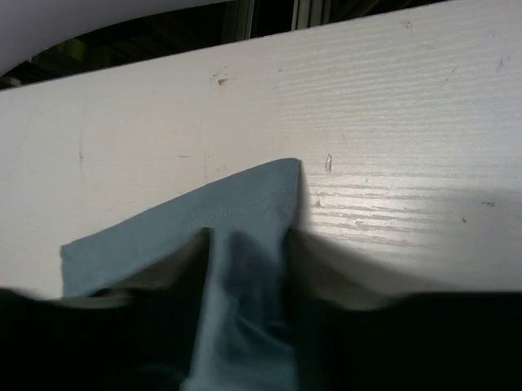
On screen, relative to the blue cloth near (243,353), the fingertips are higher.
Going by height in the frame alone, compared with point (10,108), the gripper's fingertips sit lower.
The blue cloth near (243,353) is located 2.2 inches from the end effector's fingertips.
